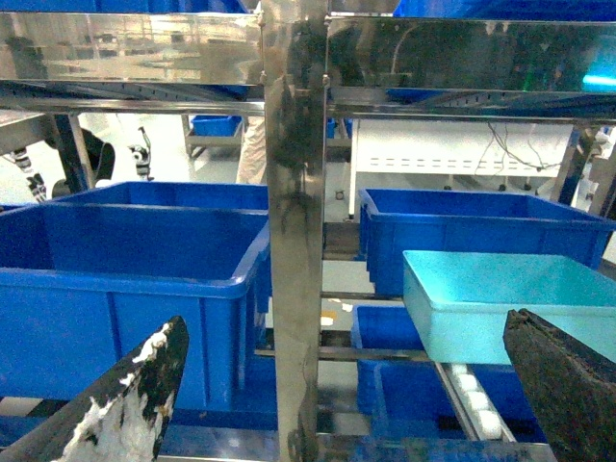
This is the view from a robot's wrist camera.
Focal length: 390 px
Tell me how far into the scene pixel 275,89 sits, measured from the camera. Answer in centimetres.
23.3 centimetres
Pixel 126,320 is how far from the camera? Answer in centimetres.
42.6 centimetres
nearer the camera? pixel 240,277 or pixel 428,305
Pixel 240,277
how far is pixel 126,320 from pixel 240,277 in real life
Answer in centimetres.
13.2 centimetres
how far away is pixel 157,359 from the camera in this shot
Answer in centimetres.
8.2 centimetres
